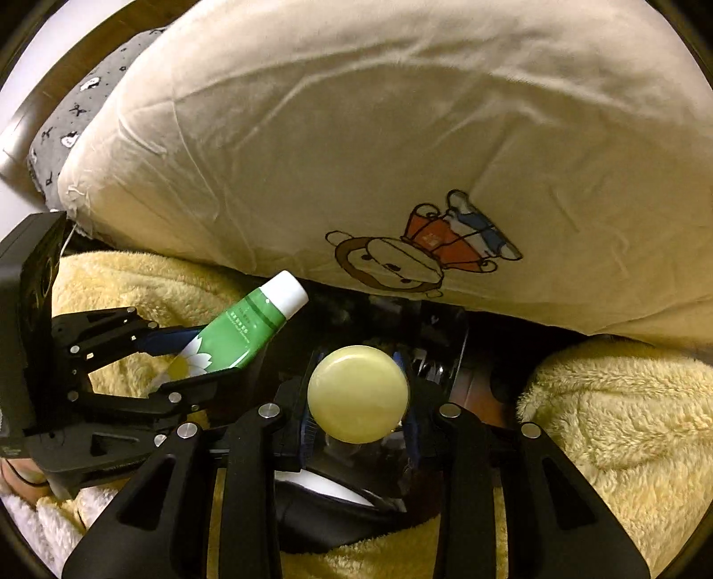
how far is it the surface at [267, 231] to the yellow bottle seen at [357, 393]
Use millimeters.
roughly 130 mm
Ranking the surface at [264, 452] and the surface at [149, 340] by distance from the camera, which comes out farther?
the surface at [149, 340]
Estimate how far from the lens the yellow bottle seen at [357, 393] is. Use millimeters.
roughly 77 mm
